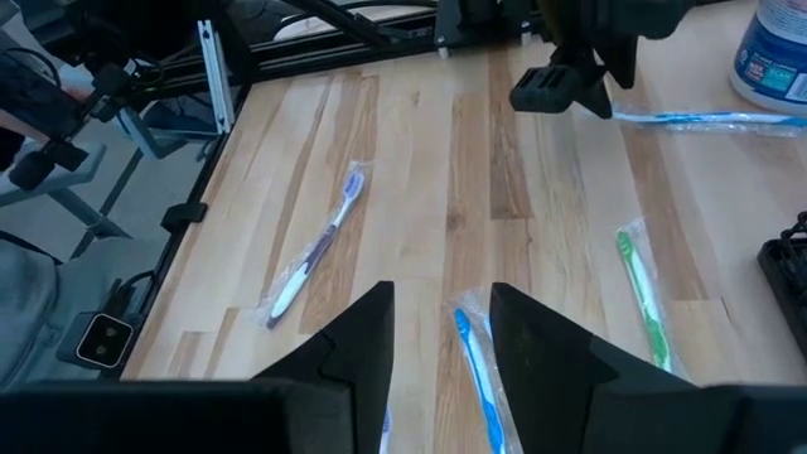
After going 50 centimetres forward, am I still short of the toothbrush at (354, 183)? Answer yes or no.
no
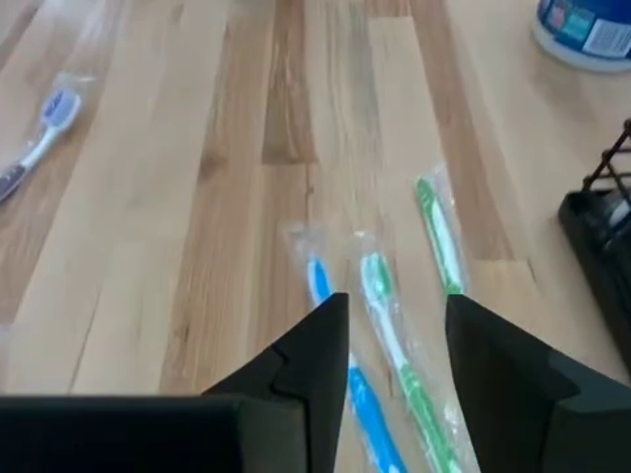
After going 11 centimetres forward, am I still short of the blue-bristled toothbrush at (371, 414)? Answer yes or no.
no
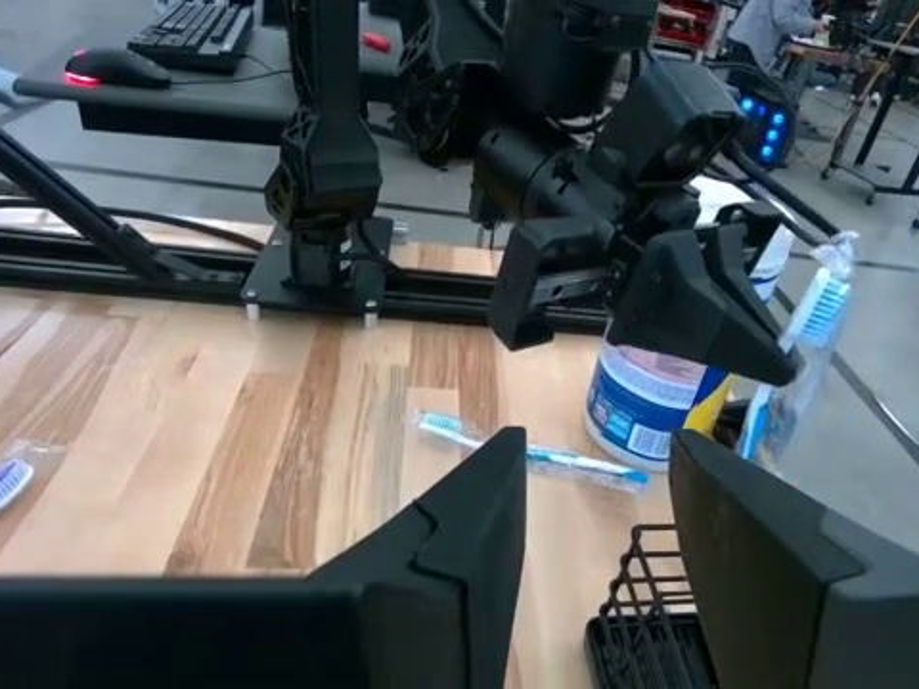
After going 39 centimetres forward, am I still short of the toothbrush at (6, 481)? Answer yes or no.
no
